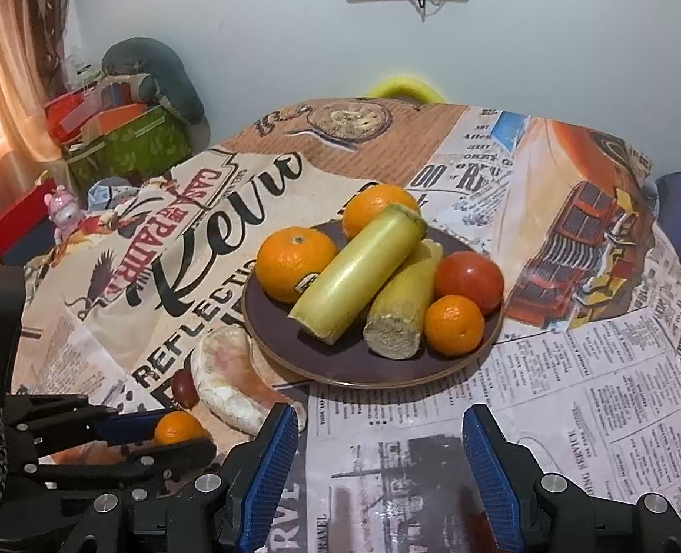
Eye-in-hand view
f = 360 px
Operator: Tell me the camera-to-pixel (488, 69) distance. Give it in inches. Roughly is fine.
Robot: 41 in
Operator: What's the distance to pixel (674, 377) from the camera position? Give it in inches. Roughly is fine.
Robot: 7 in
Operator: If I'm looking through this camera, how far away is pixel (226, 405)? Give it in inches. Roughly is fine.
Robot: 8 in
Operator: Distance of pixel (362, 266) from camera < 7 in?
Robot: No
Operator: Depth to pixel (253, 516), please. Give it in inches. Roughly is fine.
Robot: 3 in
